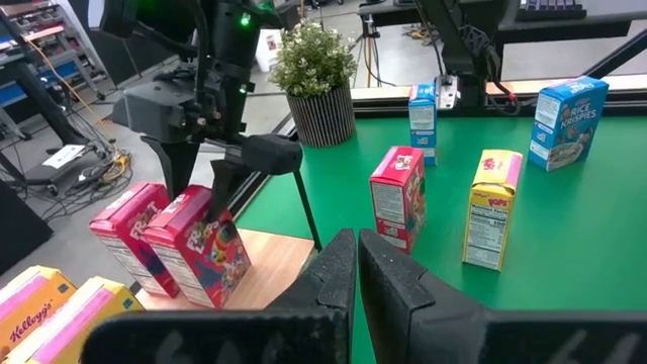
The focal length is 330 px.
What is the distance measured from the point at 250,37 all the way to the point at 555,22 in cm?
92.3

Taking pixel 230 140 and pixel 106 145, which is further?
pixel 106 145

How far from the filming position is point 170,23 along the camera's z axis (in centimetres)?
25.4

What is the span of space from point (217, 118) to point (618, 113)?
0.68 meters

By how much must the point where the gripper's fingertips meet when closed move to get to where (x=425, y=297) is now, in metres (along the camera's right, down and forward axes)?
(0.009, 0.002, -0.048)

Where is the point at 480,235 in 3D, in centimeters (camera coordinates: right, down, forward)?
(17.0, 5.5, 35.9)

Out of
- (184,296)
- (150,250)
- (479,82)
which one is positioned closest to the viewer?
(150,250)

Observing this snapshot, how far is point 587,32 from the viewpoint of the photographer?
0.85 meters

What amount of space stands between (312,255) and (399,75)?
10.256ft

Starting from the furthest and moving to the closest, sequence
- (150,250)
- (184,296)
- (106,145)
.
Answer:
(106,145) → (184,296) → (150,250)

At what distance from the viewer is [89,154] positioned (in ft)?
9.87

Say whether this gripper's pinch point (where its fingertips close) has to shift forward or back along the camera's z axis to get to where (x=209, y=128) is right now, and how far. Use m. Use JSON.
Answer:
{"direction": "forward", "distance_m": 0.183}

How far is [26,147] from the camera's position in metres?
3.40

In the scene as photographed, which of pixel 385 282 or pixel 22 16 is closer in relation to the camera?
pixel 385 282

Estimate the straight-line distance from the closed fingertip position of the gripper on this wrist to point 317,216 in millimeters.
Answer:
417

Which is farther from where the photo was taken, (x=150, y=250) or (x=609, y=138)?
(x=609, y=138)

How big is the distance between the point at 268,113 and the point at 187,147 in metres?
2.80

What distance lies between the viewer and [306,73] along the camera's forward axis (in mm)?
591

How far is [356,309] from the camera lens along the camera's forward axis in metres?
0.38

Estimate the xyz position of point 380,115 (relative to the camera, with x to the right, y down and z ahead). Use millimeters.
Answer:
(124, -158, 748)

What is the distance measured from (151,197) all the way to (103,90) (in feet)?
17.61

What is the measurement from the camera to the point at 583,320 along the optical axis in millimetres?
35

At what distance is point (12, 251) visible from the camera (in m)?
1.93

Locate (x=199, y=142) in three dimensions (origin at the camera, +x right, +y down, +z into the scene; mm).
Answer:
(-118, -40, 305)

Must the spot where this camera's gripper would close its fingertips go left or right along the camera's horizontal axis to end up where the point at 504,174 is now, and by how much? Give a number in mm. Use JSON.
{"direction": "right", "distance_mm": 169}

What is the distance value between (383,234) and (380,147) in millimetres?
271

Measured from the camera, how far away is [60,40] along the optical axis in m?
4.09
